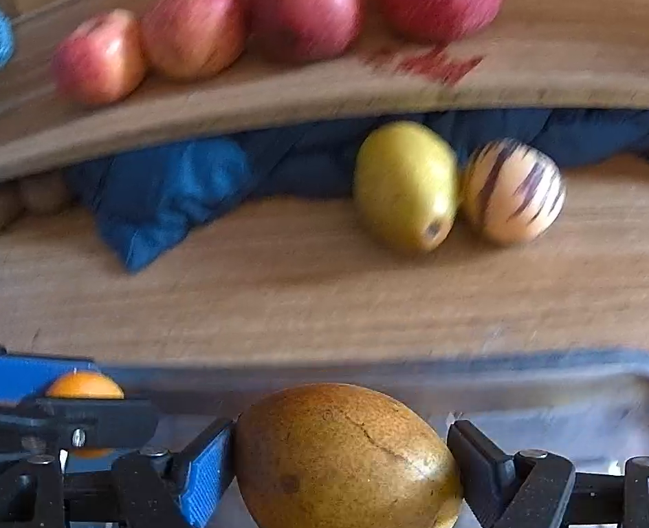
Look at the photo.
In terms of distance from the camera, does the point at (207, 86) exceed the point at (533, 286)? (yes/no)
yes

Which is the far one, the point at (207, 356) or the point at (648, 490)?
the point at (207, 356)

So how far away from us is the point at (366, 496) in this picture?
approx. 101 mm

